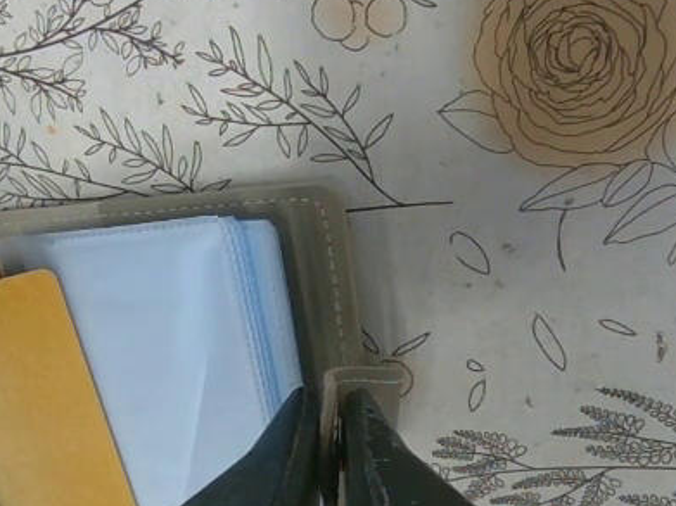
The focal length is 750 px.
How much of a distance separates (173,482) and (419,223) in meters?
0.089

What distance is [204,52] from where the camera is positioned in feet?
0.530

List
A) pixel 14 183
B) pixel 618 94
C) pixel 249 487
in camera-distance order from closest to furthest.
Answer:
1. pixel 249 487
2. pixel 618 94
3. pixel 14 183

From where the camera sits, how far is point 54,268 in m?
0.176

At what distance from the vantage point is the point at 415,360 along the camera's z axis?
0.536 ft

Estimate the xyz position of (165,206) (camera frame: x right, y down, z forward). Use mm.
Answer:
(-39, -10, 172)

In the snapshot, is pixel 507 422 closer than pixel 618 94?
No

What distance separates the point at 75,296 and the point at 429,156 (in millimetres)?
89

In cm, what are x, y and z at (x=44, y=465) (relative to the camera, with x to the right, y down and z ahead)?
(-7.3, 5.2, 18.0)

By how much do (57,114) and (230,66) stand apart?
45 mm

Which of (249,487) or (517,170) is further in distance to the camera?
(517,170)

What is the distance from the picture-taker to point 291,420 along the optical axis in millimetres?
120

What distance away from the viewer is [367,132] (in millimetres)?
155

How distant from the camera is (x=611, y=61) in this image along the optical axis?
0.139 metres

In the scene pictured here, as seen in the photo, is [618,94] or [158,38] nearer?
[618,94]

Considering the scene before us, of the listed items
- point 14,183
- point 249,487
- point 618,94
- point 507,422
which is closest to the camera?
point 249,487

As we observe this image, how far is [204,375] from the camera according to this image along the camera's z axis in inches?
6.65

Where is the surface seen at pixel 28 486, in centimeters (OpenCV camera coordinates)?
(-7.7, 5.8, 18.0)

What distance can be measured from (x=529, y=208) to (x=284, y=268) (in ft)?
0.174

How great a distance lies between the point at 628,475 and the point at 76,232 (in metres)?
0.135

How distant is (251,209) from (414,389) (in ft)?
0.176

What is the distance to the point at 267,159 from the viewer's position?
163 millimetres

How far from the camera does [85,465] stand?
0.182 meters
